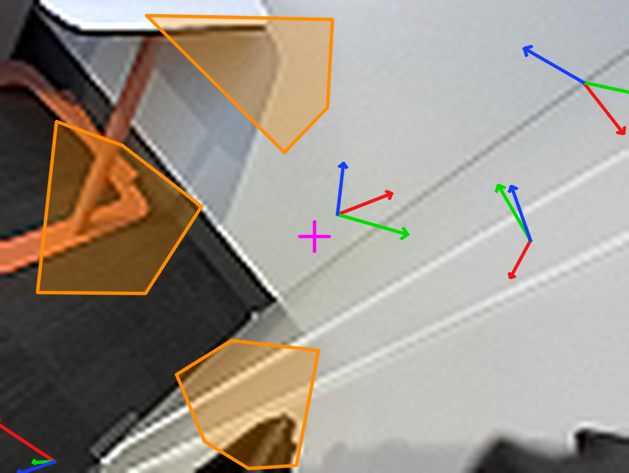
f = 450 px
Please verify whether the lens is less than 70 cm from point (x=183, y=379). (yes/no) no
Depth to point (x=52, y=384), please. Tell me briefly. Somewhere near 91.4 cm.
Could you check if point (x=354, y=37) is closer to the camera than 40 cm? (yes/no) no
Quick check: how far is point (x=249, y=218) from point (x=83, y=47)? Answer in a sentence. That's roughly 62.2 cm.
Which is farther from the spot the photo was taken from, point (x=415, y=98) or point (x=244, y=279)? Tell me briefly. Point (x=244, y=279), by depth.
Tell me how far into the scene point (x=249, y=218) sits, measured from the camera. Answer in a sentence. The depth is 119.4 cm.
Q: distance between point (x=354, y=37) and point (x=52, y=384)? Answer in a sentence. The distance is about 89.5 cm.
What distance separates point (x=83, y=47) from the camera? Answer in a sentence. Point (x=83, y=47) sits about 123.0 cm away.
